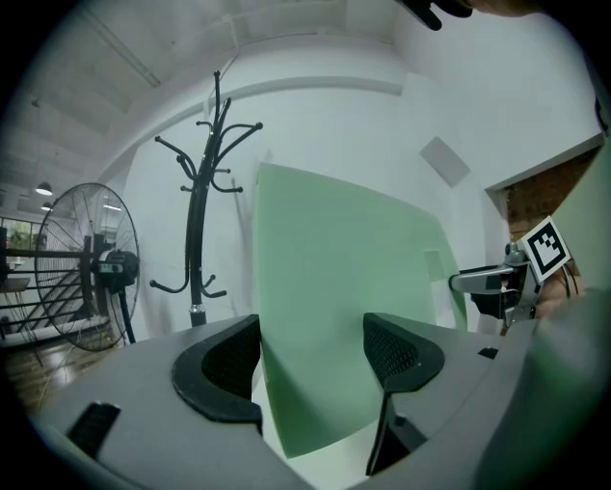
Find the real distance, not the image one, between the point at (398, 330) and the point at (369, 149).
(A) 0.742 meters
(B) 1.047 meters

A

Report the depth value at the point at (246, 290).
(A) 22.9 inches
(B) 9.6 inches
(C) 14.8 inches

A

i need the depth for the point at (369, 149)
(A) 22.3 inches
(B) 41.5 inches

A

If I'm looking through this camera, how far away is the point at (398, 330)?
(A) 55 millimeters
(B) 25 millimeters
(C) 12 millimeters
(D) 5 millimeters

A

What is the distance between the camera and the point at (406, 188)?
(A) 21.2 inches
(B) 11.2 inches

A

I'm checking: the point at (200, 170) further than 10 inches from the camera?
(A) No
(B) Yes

B

